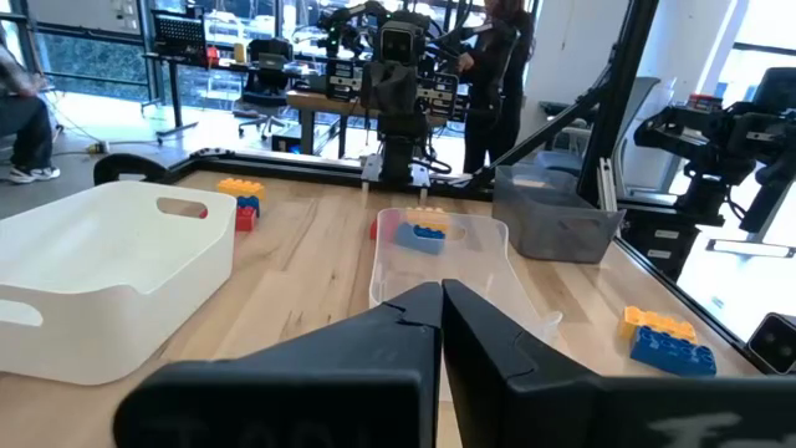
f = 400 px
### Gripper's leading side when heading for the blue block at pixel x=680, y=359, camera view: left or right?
Right.

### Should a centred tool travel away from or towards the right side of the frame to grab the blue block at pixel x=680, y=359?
Towards.

